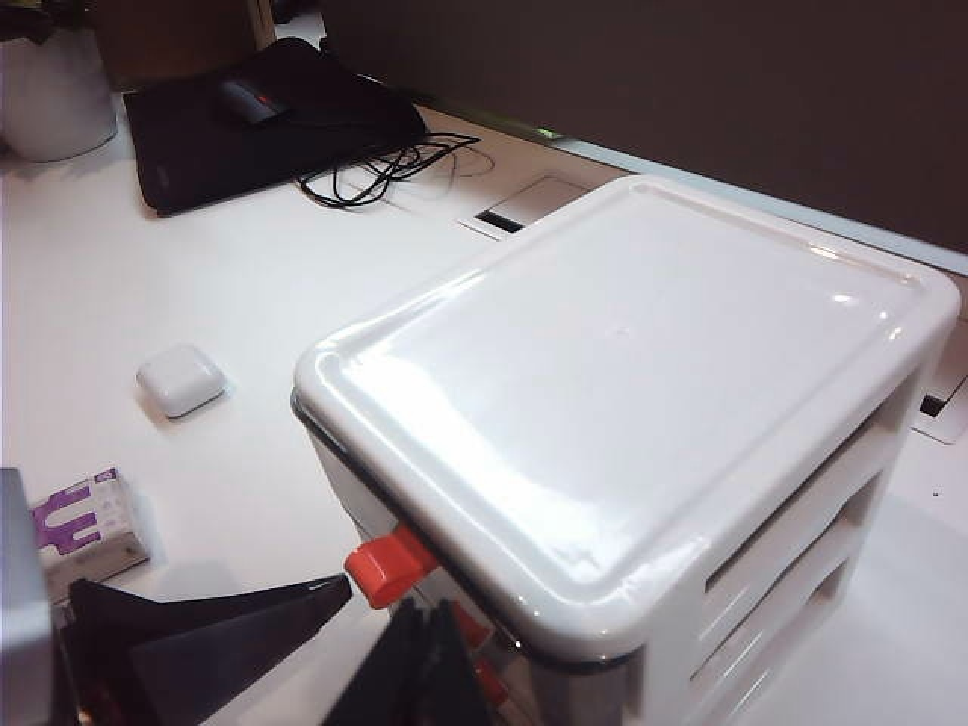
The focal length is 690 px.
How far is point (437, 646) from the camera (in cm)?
8.6
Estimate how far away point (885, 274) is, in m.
0.217
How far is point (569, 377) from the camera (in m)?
0.199
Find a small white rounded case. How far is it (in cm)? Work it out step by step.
Position in the image: (180, 380)
Endpoints: (154, 402), (207, 357)
Apparent size = sqrt((207 - 154)**2 + (402 - 357)**2) = 70 px
True size ~ 4.2 cm
Distance from the camera = focal length * true size / apparent size = 690 * 4.2 / 70 = 41.4 cm
